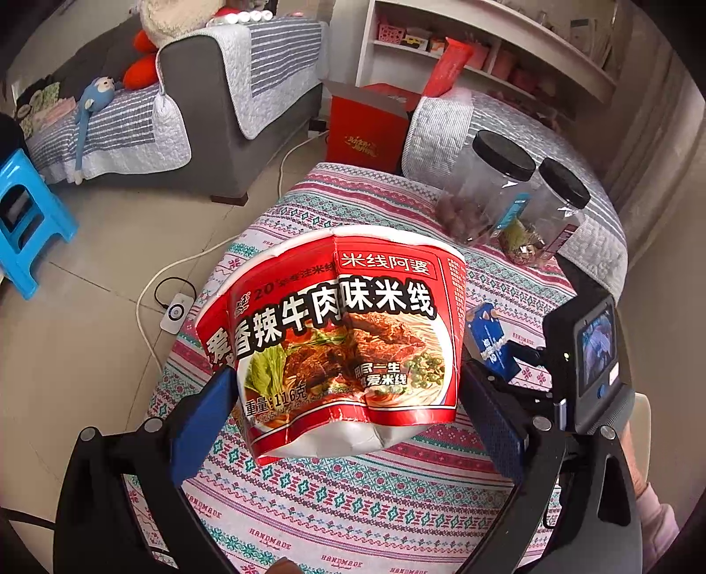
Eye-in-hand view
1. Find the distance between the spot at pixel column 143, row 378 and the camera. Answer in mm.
Roughly 450 mm.
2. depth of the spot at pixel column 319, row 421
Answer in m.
Approximately 0.082 m.
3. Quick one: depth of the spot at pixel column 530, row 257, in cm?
It's 37.1 cm away.
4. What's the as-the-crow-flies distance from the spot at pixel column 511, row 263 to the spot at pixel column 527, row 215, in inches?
Best guess: 3.5 in.
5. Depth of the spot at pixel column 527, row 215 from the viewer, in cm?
The depth is 32.8 cm.
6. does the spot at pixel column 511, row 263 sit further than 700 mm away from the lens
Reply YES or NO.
NO
